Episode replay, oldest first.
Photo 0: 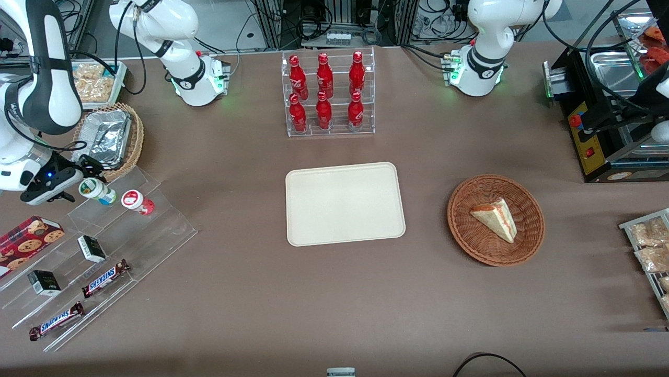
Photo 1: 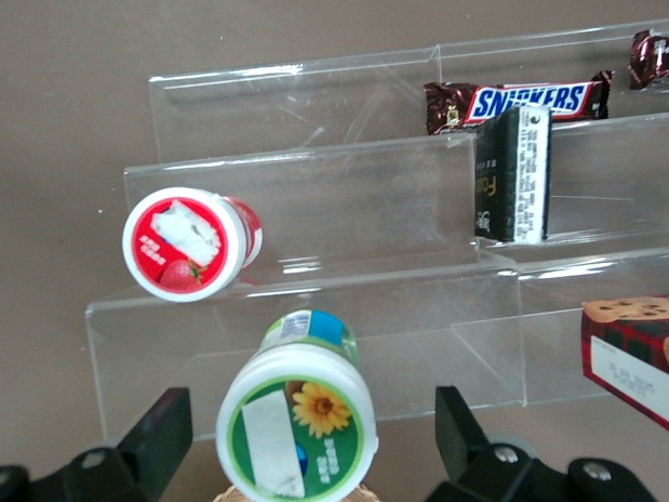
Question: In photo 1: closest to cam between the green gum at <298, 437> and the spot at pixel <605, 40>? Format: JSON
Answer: {"result": "green gum at <298, 437>"}

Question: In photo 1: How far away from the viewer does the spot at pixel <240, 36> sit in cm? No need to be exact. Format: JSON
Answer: {"result_cm": 35}

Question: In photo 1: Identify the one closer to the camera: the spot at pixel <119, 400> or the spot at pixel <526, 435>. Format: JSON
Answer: {"result": "spot at pixel <119, 400>"}

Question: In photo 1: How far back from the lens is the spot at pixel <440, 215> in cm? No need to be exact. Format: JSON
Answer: {"result_cm": 30}

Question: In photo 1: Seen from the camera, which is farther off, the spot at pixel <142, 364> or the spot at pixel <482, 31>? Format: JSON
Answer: {"result": "spot at pixel <482, 31>"}

